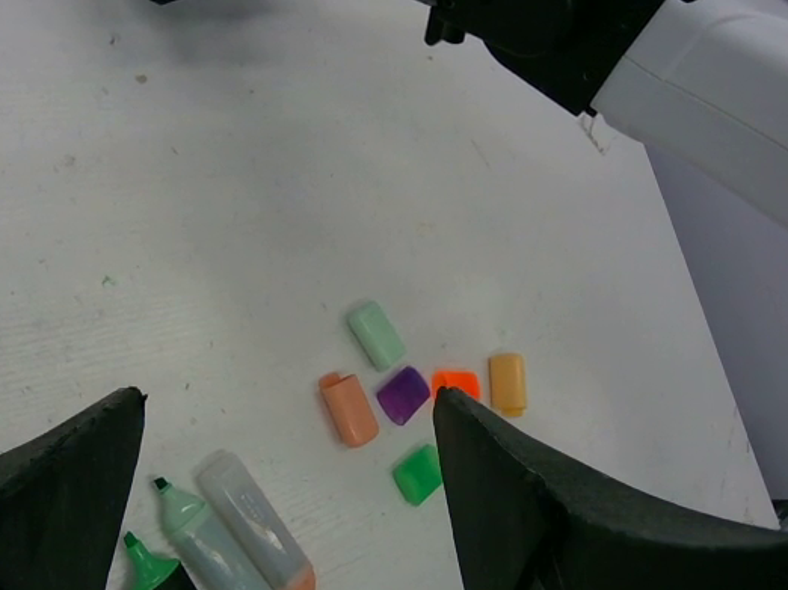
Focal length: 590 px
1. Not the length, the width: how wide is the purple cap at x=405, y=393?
I'd say 3.3 cm.
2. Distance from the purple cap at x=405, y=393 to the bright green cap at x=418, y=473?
It comes to 5.1 cm.
